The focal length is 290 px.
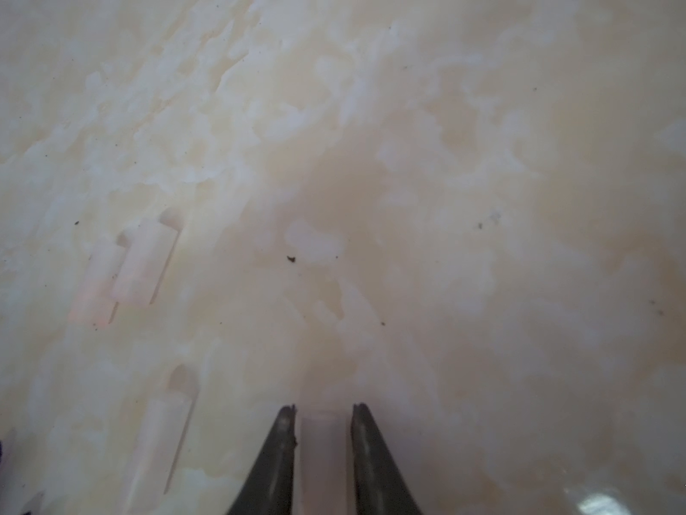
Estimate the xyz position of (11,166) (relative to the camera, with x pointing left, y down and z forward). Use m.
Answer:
(0.220, -0.057, 0.174)

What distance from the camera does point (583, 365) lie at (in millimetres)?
91

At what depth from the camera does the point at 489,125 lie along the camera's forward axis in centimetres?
11.4

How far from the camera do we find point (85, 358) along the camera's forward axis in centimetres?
12.8

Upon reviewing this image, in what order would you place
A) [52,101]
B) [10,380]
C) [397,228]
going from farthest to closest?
[52,101] → [10,380] → [397,228]

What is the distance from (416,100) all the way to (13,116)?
0.27m

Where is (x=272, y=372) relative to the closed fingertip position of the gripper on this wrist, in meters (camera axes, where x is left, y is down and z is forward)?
(0.020, -0.009, 0.015)

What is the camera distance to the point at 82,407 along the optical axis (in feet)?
0.40

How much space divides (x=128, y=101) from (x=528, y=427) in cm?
23.9

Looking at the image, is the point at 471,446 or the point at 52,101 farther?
the point at 52,101

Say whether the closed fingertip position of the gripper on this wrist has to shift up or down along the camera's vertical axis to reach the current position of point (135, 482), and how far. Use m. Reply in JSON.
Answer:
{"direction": "down", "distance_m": 0.034}

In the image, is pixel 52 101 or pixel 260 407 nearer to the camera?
pixel 260 407

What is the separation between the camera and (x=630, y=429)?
8.6 centimetres

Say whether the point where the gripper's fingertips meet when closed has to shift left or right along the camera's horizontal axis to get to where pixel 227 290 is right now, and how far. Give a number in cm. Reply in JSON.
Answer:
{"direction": "left", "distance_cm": 4.2}

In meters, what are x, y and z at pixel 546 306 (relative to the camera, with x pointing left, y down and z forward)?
(-0.064, 0.015, 0.097)

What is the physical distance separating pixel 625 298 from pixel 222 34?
211 millimetres

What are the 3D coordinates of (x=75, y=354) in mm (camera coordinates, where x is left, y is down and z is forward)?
(129, 44, 129)

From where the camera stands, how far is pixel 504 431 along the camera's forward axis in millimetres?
91

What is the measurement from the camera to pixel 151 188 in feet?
0.47

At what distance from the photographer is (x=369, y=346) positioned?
104 millimetres

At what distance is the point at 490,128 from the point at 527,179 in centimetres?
2.3

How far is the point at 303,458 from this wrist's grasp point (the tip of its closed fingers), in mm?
17

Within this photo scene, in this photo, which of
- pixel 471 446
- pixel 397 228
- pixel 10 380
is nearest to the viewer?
pixel 471 446

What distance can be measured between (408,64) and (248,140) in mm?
79

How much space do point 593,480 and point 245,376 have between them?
111mm

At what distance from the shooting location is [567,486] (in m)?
0.09

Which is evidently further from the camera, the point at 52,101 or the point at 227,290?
the point at 52,101
